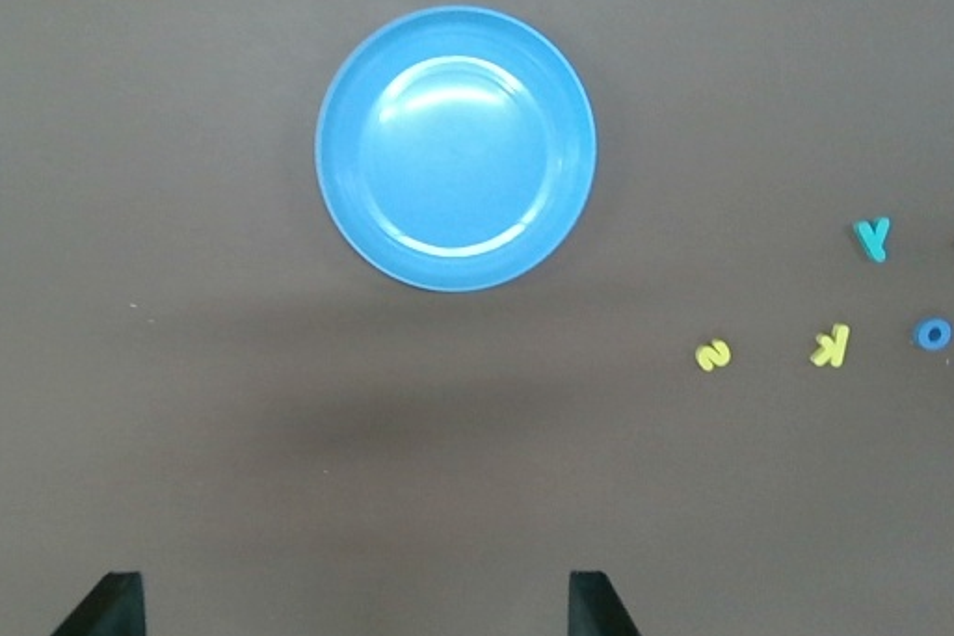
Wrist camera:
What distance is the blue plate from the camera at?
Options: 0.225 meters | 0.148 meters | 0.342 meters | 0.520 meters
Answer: 0.520 meters
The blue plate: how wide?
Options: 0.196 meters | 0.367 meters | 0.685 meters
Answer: 0.196 meters
